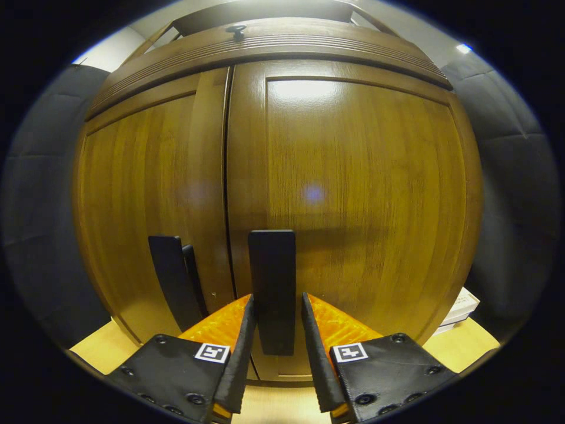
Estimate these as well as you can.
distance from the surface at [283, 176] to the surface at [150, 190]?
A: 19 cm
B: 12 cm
B: 12 cm
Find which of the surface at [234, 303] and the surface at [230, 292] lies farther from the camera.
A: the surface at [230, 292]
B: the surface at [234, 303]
A: the surface at [230, 292]
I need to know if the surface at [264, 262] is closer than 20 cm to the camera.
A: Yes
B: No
A: Yes
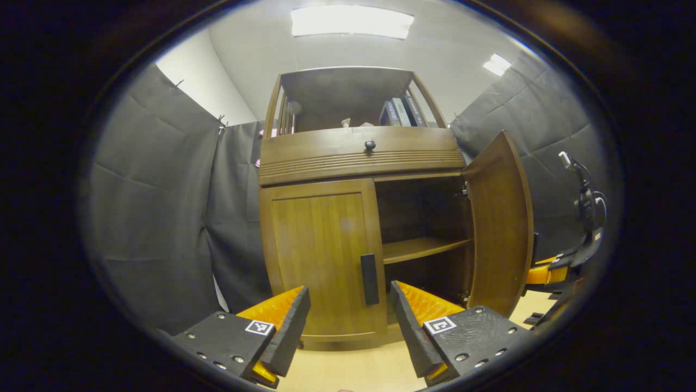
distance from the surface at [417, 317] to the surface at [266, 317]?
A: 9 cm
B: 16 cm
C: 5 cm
A: 9 cm
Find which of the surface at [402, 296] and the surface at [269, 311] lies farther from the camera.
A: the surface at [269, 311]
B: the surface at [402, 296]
B: the surface at [402, 296]
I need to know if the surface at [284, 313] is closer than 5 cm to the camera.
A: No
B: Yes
A: No
